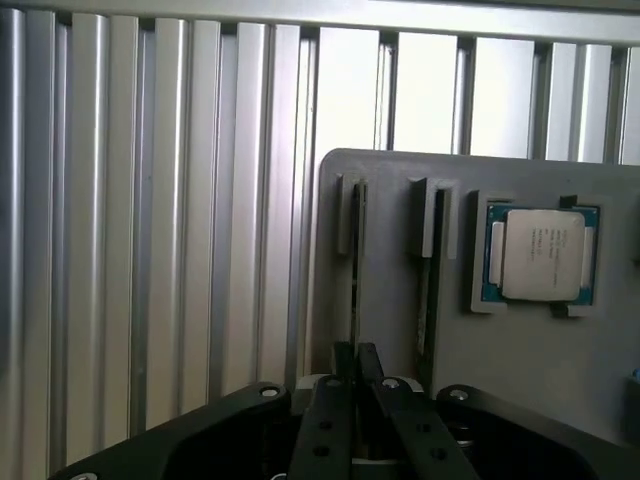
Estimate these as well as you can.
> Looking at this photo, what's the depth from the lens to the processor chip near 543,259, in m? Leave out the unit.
0.181
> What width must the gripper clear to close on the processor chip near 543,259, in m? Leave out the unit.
0.037
